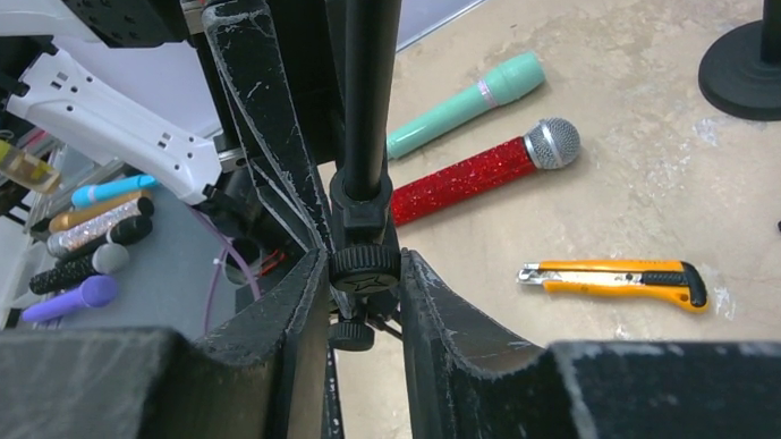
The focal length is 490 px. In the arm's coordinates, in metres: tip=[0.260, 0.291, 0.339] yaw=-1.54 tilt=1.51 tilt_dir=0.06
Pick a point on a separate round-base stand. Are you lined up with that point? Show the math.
Separate round-base stand: at (762, 92)
Spot straight below the gripper: (366, 260)
Error right in the picture ≈ 0.224 m
Error up in the picture ≈ 0.247 m
Picture right, in the arm's axes = (cos(yaw), sin(yaw)) = (cos(-1.54), sin(-1.54)) = (0.031, -1.000)
Picture up, in the arm's axes = (-sin(yaw), cos(yaw)) = (1.000, 0.031)
Move = error right · picture right + error up · picture up = 0.224 · (0.031, -1.000) + 0.247 · (1.000, 0.031) = (0.254, -0.216) m
Goal = tip + move = (0.260, 0.291) + (0.254, -0.216) = (0.514, 0.075) m
Distance to move = √(0.254² + (-0.216)²) = 0.333 m
Lined up (within 0.02 m)? 0.333 ≥ 0.02, so no
